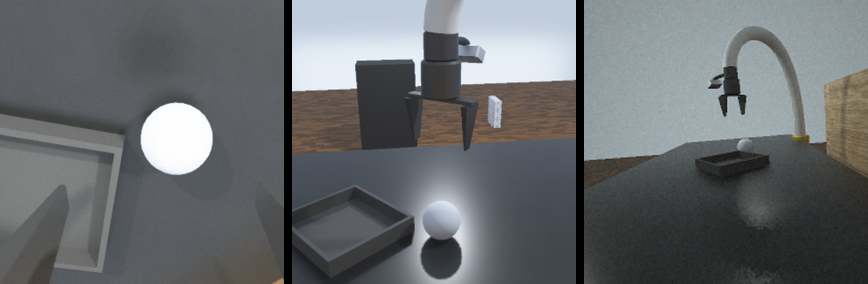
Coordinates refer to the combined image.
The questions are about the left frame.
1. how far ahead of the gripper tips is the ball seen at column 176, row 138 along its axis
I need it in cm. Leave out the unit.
9.9
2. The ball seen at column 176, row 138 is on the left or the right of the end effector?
right
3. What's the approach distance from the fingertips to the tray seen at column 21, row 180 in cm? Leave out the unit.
16.0
